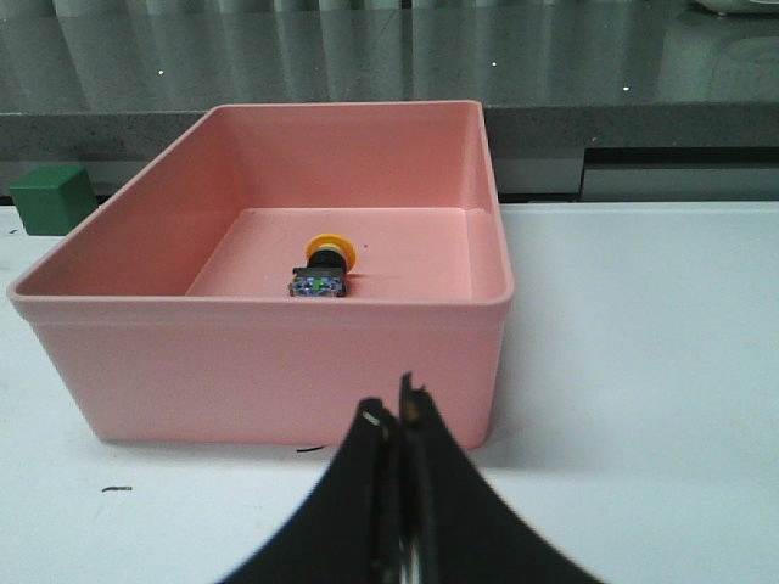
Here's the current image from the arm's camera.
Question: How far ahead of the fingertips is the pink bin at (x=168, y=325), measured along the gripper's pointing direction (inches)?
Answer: 6.1

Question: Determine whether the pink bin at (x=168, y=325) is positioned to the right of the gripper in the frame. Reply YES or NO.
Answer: NO

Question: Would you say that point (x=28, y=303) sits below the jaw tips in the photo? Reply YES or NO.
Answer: NO

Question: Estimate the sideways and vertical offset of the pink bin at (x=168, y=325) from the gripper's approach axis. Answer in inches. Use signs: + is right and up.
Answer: (-4.1, -1.9)

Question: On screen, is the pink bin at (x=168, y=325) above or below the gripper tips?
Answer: above

